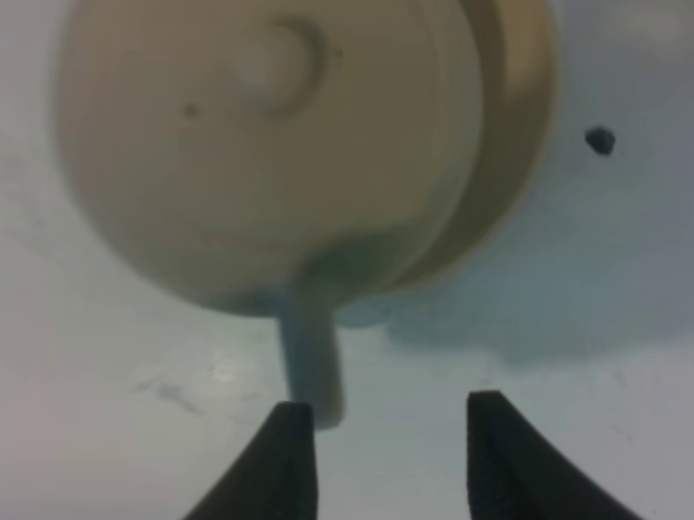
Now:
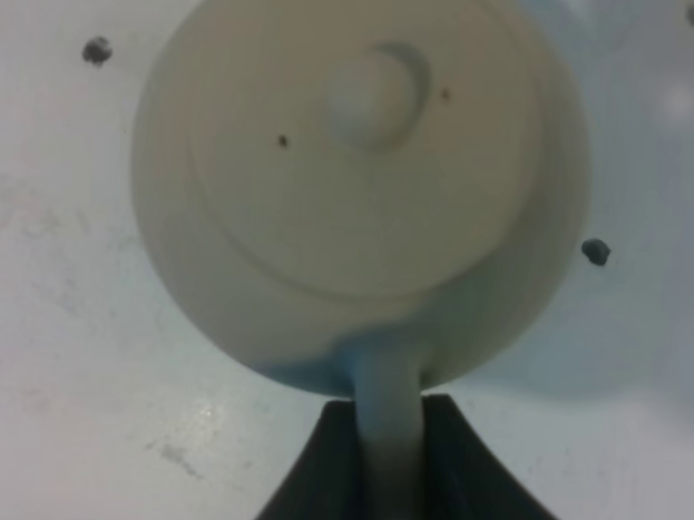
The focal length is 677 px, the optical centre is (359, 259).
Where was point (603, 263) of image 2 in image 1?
[608, 152]
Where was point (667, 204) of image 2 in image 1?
[674, 81]
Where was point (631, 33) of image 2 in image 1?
out of view
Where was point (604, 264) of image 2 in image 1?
[609, 153]
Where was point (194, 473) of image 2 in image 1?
[194, 411]
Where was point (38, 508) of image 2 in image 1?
[37, 460]
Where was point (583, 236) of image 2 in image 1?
[584, 125]
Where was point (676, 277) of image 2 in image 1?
[688, 161]
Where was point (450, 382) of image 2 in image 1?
[453, 294]
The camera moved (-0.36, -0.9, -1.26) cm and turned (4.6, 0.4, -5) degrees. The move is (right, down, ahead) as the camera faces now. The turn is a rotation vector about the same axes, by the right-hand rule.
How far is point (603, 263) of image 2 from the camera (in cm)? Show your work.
Match in image 1: (608, 152)
Lens distortion: small
Corrected for the turn = (608, 152) rotated by (-4.6, -0.4, 5) degrees = (607, 229)
Disparity in y = 229 - 263 = -34 px
Pixels from centre = 229 - 259 = -30 px
Depth = (focal length × move down - pixels from centre × move ahead) / disparity = (677 × (-0.9) - (-30) × (-1.26)) / (-34) = (-609.3 - 37.8) / (-34) = -647.1 / (-34) = 19.0 cm
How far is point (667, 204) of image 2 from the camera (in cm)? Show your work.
Match in image 1: (674, 81)
Lens distortion: small
Corrected for the turn = (674, 81) rotated by (-4.6, -0.4, 5) degrees = (675, 166)
Disparity in y = 166 - 204 = -38 px
Pixels from centre = 166 - 259 = -93 px
Depth = (focal length × move down - pixels from centre × move ahead) / disparity = (677 × (-0.9) - (-93) × (-1.26)) / (-38) = (-609.3 - 117.18) / (-38) = -726.48 / (-38) = 19.1 cm
